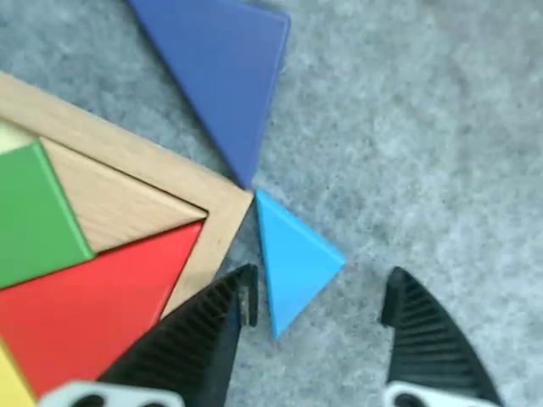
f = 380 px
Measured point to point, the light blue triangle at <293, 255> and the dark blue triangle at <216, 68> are 6 cm apart.
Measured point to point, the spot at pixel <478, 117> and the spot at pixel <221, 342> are 10 cm apart.
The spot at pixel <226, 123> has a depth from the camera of 10 cm.
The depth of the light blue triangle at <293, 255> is 11 cm.
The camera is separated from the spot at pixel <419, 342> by 9 cm.
